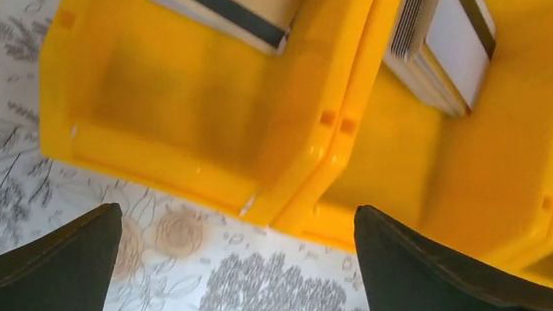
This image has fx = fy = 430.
the yellow bin @ x=197, y=116 distance from fingertips (centimeters) = 11
